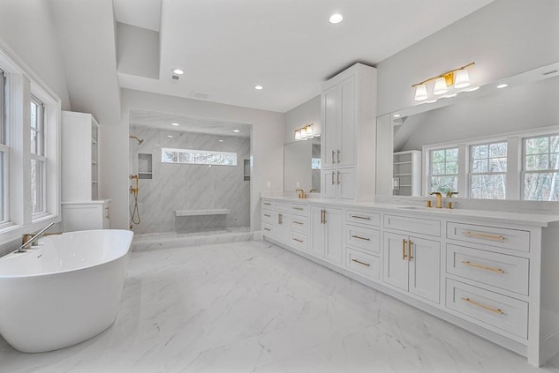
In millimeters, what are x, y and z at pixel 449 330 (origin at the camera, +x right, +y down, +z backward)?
(1326, 1119, -2038)

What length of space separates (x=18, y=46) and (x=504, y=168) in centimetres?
433

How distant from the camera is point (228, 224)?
6942 mm

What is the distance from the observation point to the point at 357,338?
1.92 metres

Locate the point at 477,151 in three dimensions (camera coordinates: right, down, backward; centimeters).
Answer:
(188, -33, -249)

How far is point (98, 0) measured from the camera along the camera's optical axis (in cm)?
287

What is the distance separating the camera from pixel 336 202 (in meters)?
3.56

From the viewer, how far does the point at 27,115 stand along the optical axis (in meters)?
2.42

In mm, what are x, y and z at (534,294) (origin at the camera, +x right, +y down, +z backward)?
(1597, 680, -1639)

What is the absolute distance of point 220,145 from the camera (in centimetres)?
688

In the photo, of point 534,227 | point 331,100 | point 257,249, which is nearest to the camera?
point 534,227

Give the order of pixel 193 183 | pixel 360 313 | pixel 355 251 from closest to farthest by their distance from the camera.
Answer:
pixel 360 313
pixel 355 251
pixel 193 183

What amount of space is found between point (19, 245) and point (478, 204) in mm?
4209

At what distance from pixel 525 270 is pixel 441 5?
229cm

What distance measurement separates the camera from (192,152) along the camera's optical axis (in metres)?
6.55

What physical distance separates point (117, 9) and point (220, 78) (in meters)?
1.45

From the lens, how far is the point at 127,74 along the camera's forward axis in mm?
3735

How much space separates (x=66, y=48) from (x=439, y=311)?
16.2 ft

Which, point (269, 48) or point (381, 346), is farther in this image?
point (269, 48)

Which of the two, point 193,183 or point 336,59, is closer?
point 336,59

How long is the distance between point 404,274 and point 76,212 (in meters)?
3.92

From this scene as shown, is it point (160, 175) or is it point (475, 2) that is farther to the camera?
point (160, 175)

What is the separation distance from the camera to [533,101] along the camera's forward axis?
2.15 meters
